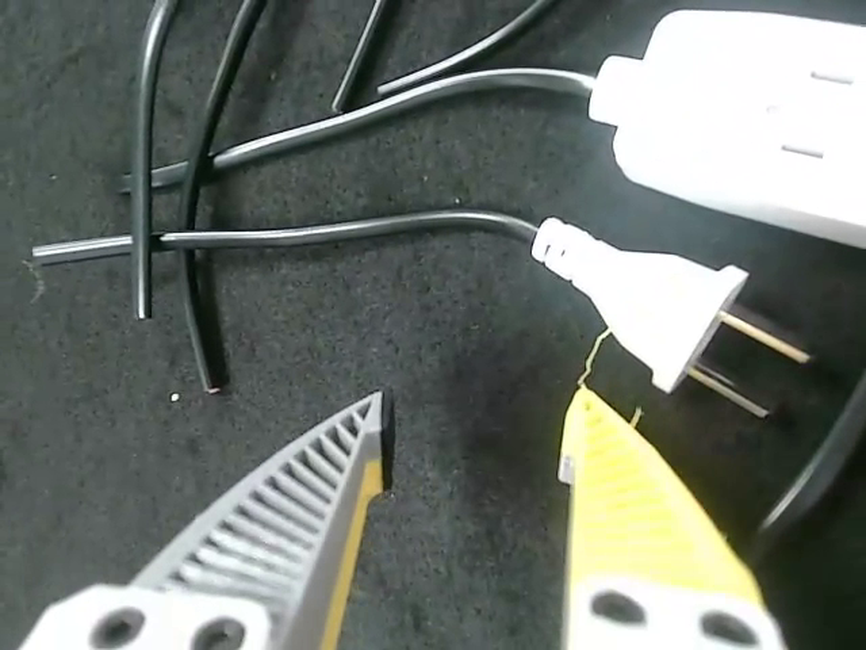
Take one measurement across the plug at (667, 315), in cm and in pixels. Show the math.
Physical size ≈ 2.2 cm
Opposite edges: (652, 372), (683, 257)
Size in pixels = √((683 - 652)² + (372 - 257)²) = 119 px
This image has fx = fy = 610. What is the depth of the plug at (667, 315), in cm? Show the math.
Depth = focal length · physical size / size in pixels = 610 · 2.2 / 119 = 11.3 cm
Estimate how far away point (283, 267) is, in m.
0.15
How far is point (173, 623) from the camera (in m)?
0.07
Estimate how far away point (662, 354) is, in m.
0.11
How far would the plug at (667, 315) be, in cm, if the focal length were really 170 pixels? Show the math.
Depth = focal length · physical size / size in pixels = 170 · 2.2 / 119 = 3.1 cm
